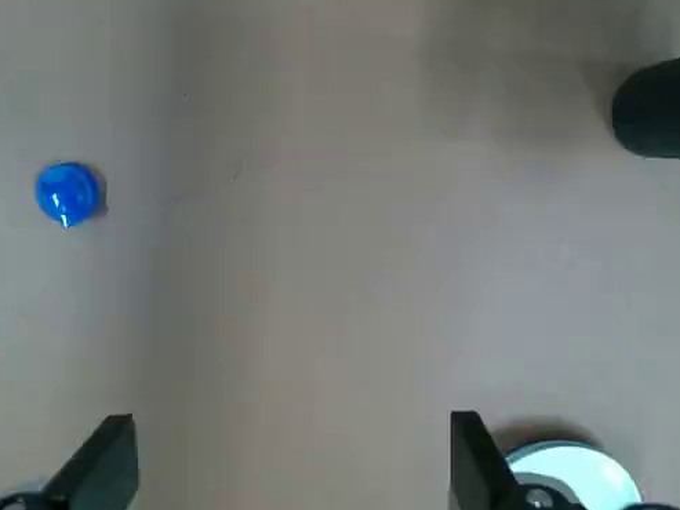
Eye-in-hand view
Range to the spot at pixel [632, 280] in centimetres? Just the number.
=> 61.3
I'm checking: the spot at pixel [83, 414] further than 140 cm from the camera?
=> No.
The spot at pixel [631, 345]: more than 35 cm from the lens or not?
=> Yes.
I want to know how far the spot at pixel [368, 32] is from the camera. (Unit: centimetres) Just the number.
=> 55.3
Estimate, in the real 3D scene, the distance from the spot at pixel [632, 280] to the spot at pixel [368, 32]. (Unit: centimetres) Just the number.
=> 40.5
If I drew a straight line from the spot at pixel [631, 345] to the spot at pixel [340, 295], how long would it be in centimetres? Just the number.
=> 34.3
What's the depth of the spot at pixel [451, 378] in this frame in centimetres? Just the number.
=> 63.2
